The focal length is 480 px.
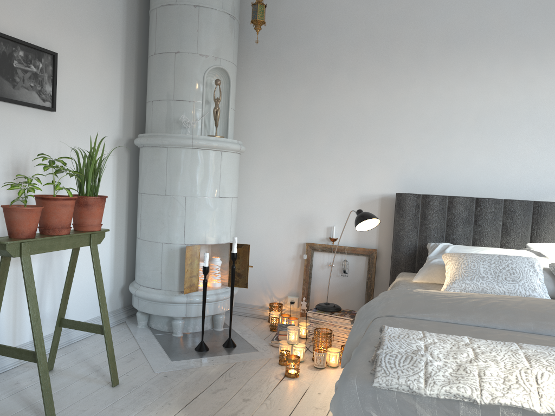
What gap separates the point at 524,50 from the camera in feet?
10.2

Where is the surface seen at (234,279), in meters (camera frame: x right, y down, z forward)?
(-0.27, 0.40, 3.07)

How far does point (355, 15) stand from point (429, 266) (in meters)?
1.87

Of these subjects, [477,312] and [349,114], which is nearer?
[477,312]

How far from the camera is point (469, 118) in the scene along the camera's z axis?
325 centimetres

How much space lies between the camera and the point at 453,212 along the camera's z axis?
10.4 ft

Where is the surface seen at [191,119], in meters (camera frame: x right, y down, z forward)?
(-0.56, -0.64, 3.16)

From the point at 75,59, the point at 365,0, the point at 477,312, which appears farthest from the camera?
the point at 365,0

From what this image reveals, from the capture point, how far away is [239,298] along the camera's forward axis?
3.86 metres

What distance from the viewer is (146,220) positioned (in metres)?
3.23

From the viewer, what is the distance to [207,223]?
3.20 meters

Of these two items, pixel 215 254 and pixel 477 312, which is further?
pixel 215 254

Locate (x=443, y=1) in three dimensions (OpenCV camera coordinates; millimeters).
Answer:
(1127, -1463, 3261)

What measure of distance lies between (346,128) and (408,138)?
0.45 metres

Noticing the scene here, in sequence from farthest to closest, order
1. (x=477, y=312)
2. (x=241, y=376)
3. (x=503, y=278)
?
(x=241, y=376), (x=503, y=278), (x=477, y=312)

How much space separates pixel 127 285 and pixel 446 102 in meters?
2.64

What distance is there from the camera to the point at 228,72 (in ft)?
10.7

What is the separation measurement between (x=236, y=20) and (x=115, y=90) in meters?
0.96

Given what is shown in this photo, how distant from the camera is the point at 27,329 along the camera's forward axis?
2.72m

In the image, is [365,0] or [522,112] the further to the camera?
[365,0]

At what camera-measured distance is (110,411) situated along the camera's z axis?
2.16 meters

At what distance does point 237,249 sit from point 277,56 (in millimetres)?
1504

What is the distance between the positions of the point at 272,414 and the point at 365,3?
2792mm
